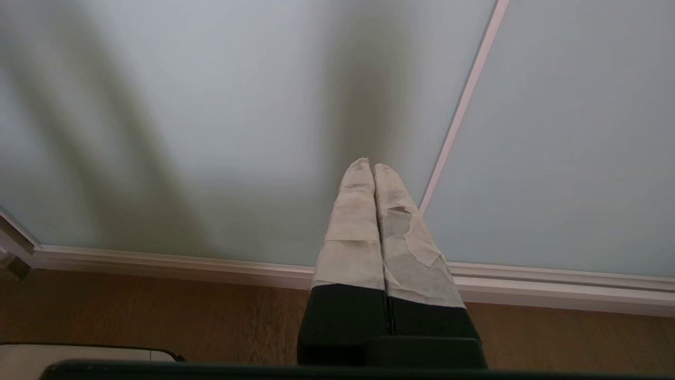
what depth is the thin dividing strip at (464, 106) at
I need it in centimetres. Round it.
I'd say 46 centimetres.
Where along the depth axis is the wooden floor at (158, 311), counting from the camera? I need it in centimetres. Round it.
It's 79 centimetres away.
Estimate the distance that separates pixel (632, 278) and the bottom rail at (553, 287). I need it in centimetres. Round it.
19 centimetres or so.
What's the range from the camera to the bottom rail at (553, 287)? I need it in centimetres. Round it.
Close to 82 centimetres.
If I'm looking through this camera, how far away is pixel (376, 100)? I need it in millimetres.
Roughly 454 millimetres.
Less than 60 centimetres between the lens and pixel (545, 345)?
no
